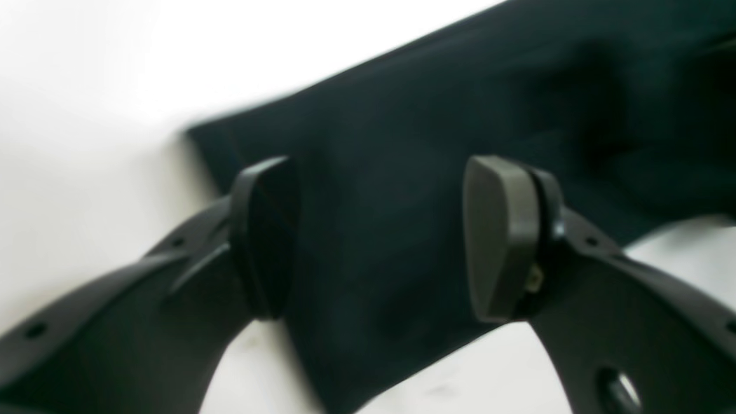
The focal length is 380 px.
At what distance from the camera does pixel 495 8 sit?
0.721ft

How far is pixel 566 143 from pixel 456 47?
8.7cm

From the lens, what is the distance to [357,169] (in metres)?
0.215

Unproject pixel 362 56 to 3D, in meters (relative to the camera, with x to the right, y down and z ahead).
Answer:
(-0.003, -0.085, 0.216)

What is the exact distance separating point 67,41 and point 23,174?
0.074m

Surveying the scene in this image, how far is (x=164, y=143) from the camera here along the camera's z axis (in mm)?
211

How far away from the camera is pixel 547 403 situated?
0.709 feet

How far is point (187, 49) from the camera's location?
21.3cm

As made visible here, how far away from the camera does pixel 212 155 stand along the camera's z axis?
0.211 metres

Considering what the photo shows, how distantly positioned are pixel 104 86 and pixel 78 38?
2.9cm

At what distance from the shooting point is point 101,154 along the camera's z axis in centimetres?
21.0

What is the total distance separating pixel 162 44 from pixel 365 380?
0.704 feet

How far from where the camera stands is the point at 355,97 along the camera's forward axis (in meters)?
0.215

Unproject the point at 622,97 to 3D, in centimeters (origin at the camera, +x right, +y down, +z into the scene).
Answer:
(15.5, -6.7, 22.1)

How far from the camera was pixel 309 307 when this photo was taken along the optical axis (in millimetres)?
212

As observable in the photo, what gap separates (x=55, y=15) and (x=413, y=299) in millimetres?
246

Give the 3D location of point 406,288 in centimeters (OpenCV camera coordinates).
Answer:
(2.2, 4.6, 21.4)
